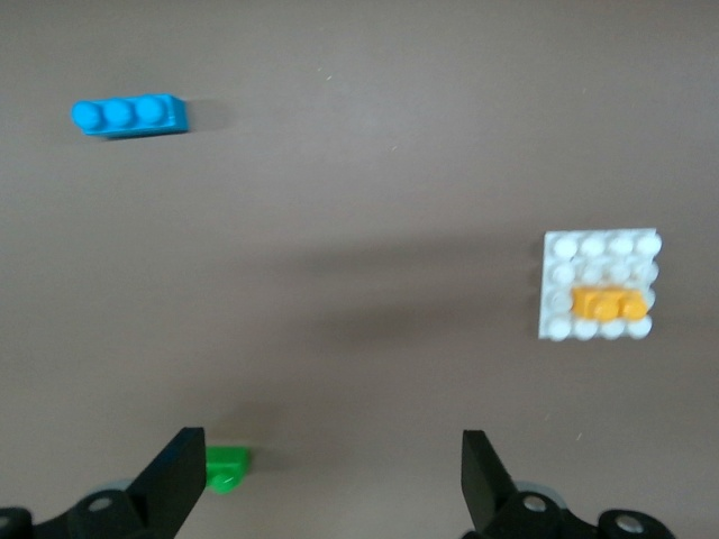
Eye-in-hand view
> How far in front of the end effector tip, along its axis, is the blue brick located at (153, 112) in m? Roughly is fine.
approx. 0.28m
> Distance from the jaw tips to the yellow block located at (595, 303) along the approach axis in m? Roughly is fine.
approx. 0.31m
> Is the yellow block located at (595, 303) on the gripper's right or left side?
right
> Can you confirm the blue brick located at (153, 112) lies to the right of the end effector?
no
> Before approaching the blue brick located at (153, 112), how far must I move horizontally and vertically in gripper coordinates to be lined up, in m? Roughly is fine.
0.19m to the left; 0.20m up
